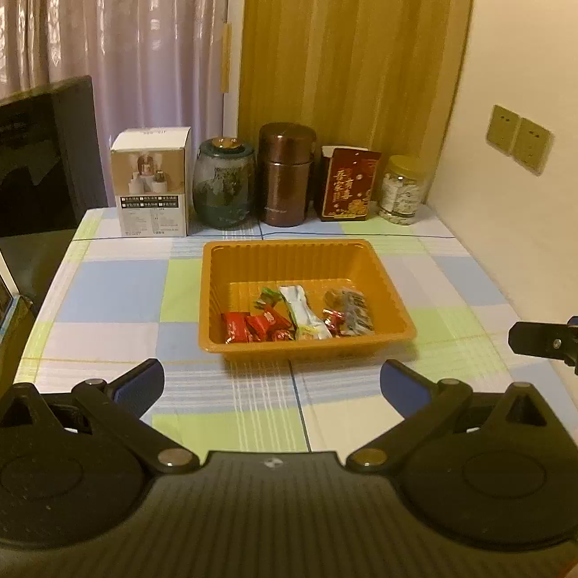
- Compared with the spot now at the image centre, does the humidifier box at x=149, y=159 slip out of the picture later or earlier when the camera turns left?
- Later
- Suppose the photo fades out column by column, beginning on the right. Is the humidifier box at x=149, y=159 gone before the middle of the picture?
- No
